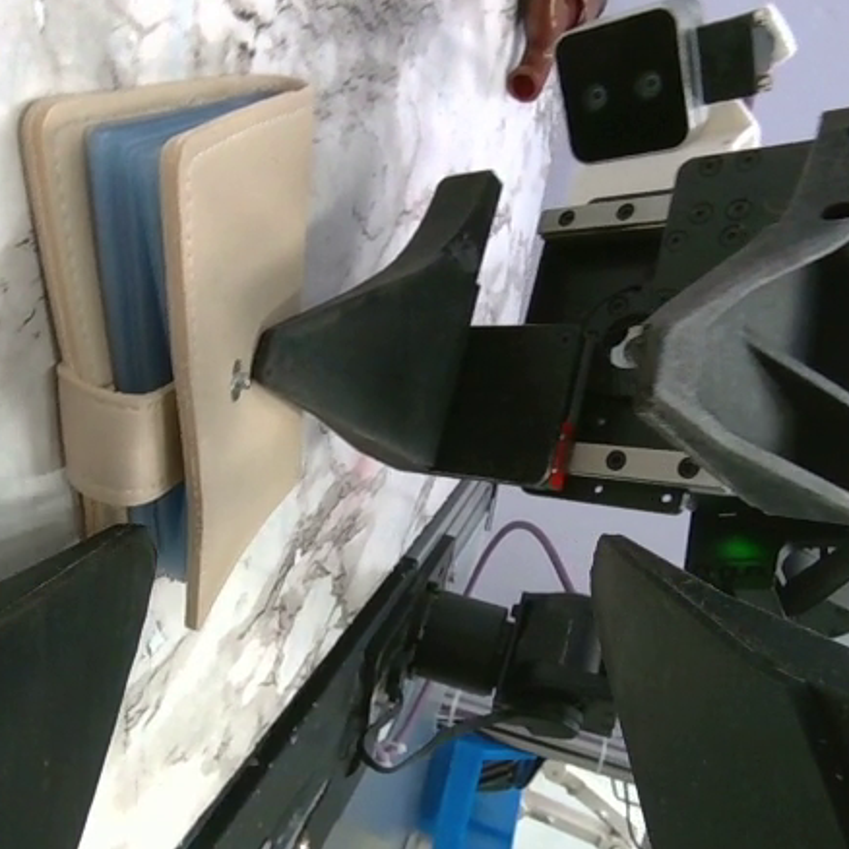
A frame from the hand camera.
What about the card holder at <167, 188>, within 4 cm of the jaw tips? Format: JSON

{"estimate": false}

